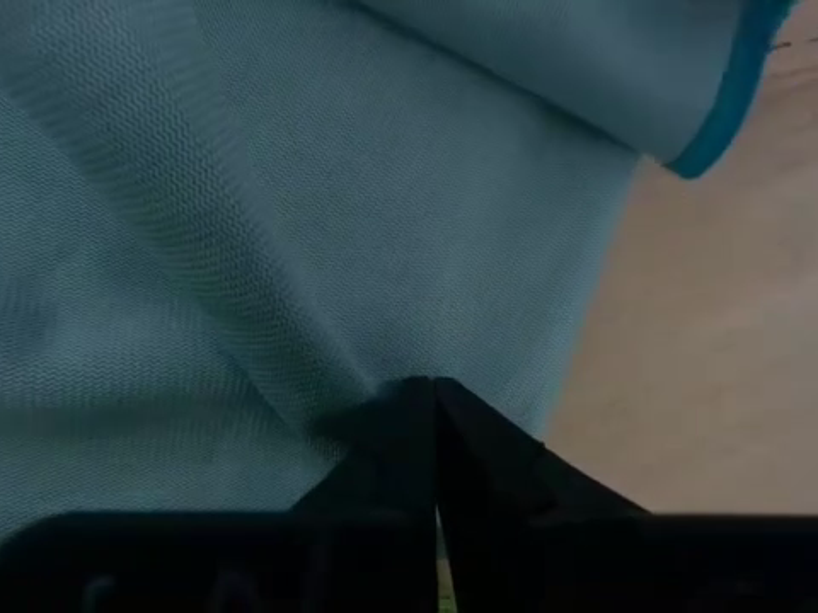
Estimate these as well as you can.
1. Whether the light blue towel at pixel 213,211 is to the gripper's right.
no
